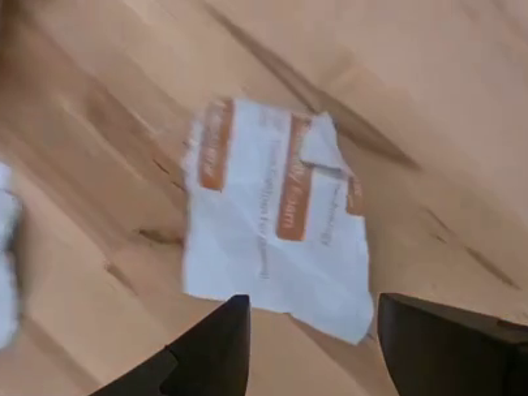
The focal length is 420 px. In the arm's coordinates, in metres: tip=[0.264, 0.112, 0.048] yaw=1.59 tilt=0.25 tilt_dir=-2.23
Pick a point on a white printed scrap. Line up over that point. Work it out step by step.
White printed scrap: pixel (272, 215)
Where the gripper would land: (327, 262)
Offset right in the image ~ -0.020 m
Offset up in the image ~ 0.017 m
Image right, in the arm's axes = (cos(yaw), sin(yaw)) = (cos(1.59), sin(1.59)) = (-0.019, 1.000)
Image up, in the arm's axes = (-sin(yaw), cos(yaw)) = (-1.000, -0.019)
Move = offset right * image right + offset up * image up = -0.020 * (-0.019, 1.000) + 0.017 * (-1.000, -0.019) = (-0.017, -0.020) m
Target = tip + move = (0.264, 0.112) + (-0.017, -0.020) = (0.247, 0.092) m
Length of the move = sqrt((-0.017)**2 + (-0.020)**2) = 0.026 m
Lined up to begin with (within 0.02 m)? 0.026 >= 0.02, so no
